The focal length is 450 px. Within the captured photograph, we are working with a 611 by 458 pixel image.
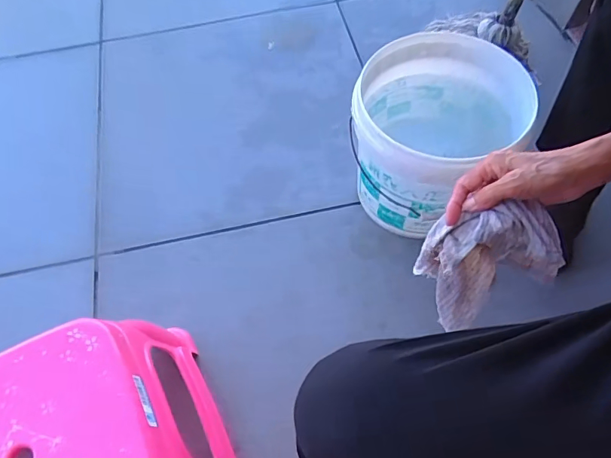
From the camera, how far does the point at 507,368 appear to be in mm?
285

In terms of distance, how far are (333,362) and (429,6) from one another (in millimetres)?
971

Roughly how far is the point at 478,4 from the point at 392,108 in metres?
0.448

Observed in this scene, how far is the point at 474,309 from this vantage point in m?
0.554

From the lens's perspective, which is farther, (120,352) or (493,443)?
(120,352)

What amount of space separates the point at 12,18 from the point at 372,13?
3.683 feet

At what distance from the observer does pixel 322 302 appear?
785 millimetres

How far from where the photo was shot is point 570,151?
400mm

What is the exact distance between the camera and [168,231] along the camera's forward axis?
81.0 cm

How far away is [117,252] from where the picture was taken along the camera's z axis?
794 mm

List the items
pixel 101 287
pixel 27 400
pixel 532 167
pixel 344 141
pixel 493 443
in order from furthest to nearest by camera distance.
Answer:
pixel 344 141, pixel 101 287, pixel 27 400, pixel 532 167, pixel 493 443

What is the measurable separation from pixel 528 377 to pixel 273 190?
63.8cm

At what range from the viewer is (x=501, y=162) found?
0.429m

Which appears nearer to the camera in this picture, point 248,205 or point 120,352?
point 120,352

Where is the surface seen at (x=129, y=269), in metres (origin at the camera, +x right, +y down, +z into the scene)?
(-0.311, 0.071, 0.786)

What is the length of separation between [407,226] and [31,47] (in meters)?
1.377

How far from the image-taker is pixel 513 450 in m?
0.263

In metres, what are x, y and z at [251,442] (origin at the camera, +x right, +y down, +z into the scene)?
(-0.081, 0.319, 0.665)

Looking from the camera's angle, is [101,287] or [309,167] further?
[309,167]

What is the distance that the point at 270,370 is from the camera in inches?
28.85

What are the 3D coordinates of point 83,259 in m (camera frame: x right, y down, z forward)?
(-0.393, 0.054, 0.788)

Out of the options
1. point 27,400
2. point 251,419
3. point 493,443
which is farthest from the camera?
point 251,419

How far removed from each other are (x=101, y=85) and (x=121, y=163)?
0.173 metres
